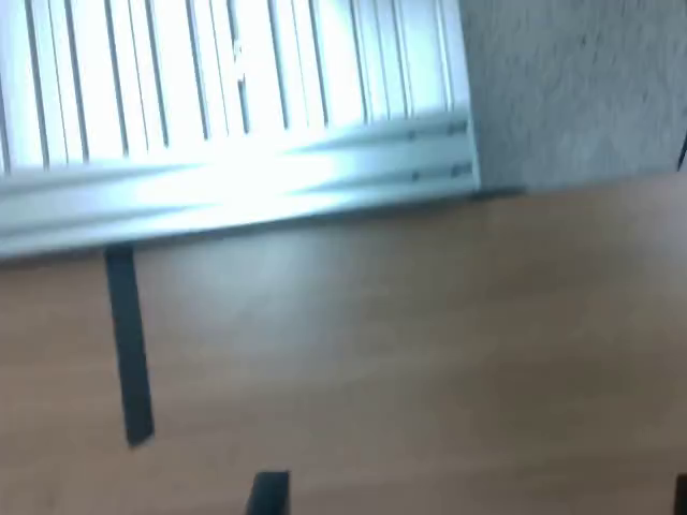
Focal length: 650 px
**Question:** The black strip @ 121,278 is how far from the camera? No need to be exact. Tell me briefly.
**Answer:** Roughly 54 cm.

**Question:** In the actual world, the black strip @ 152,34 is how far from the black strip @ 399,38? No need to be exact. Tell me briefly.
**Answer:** Approximately 18 cm.

